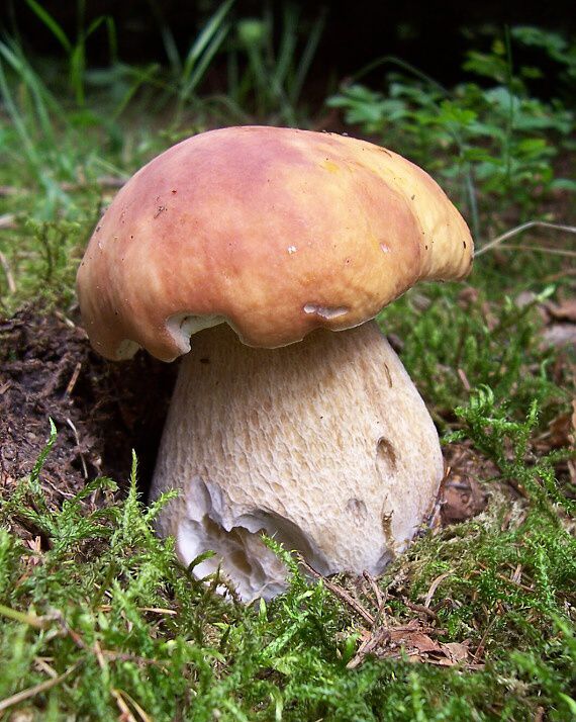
Operator: How far from the camera would you say the point at (489, 619) is, in centimeters? A rough figure will do.
Robot: 25
Operator: Which one is more in the foreground, the mushroom cap @ (262, 242) or the white mushroom base?
Robot: mushroom cap
Operator: what is distance of the point at (506, 552) to the camera
Measure in centimeters. A rough figure will do.
Robot: 27
Operator: Now determine: the point at (407, 271) or the point at (435, 474), which is farther from the camera?
Robot: point at (435, 474)
